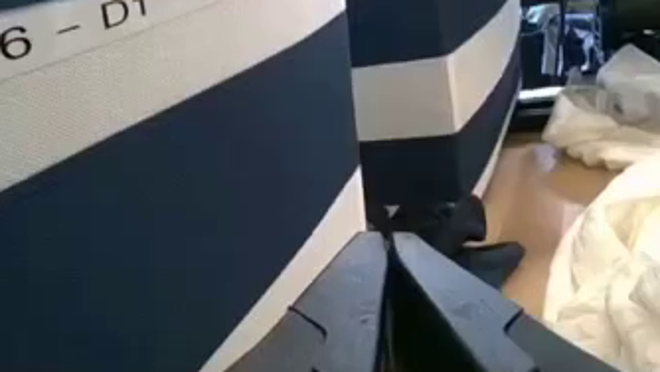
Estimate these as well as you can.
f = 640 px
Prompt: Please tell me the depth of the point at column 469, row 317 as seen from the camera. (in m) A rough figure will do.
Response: 0.07

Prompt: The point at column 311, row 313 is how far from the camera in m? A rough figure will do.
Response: 0.07

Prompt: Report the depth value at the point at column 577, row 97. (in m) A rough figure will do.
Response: 0.64

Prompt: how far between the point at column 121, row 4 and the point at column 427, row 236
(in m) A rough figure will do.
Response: 0.33

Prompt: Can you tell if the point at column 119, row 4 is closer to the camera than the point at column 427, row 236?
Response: Yes

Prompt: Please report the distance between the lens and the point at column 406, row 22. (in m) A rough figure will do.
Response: 0.47

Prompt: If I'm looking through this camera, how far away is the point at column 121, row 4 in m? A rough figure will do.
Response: 0.12

